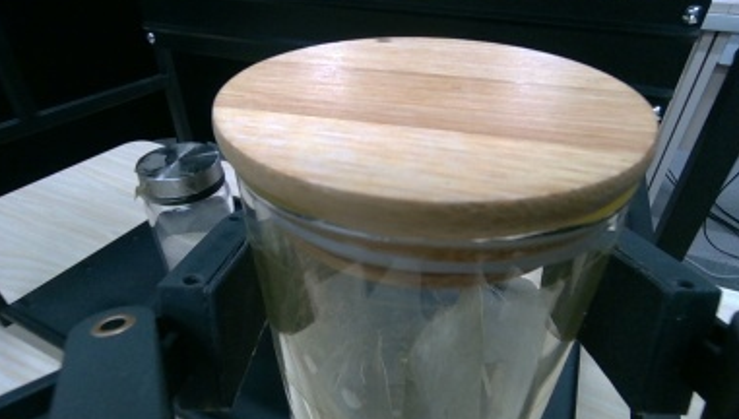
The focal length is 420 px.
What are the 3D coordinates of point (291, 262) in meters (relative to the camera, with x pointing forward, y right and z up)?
(0.061, -0.011, -0.008)

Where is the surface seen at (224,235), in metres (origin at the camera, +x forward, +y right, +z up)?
(0.085, -0.029, -0.005)

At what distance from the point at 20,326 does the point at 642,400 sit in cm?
39.3

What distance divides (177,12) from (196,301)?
34.3cm

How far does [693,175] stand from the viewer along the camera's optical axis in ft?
0.431

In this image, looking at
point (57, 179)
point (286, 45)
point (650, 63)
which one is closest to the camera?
point (650, 63)

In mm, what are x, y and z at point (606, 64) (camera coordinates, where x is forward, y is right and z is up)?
(230, 131, 80)

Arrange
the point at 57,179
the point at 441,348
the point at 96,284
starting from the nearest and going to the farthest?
the point at 441,348 < the point at 96,284 < the point at 57,179

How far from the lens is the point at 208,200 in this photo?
0.950 feet

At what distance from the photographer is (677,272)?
0.072 m

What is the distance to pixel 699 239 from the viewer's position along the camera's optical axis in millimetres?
1455

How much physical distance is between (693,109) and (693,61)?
14.7cm

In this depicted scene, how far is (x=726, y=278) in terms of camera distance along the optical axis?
1295mm

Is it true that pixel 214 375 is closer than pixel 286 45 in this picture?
Yes

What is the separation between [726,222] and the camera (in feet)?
5.061

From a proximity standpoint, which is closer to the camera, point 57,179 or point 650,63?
point 650,63

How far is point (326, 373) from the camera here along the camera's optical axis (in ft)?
0.231

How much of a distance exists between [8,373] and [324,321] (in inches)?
13.11

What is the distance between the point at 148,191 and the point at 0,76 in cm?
12.3

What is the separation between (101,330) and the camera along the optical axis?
0.219ft

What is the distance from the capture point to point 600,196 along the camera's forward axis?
50 millimetres

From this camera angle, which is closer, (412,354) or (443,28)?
(412,354)

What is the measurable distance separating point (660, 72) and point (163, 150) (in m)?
0.314
